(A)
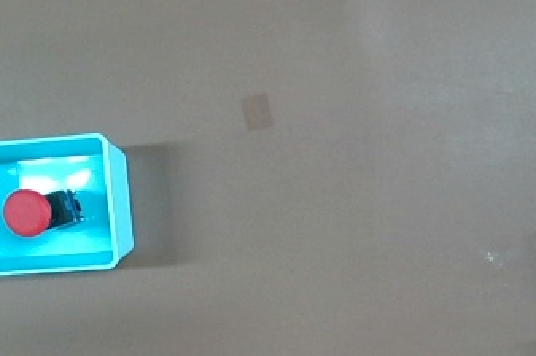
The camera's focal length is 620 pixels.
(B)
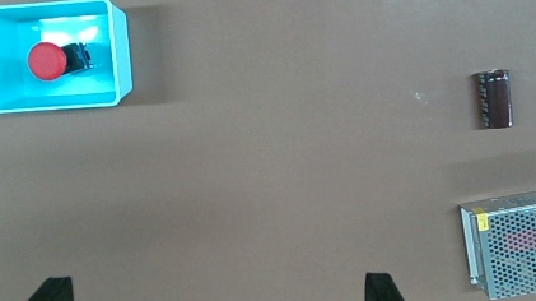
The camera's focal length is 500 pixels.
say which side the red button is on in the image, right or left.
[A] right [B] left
[B] left

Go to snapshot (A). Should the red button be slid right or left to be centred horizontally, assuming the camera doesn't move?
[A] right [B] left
[A] right

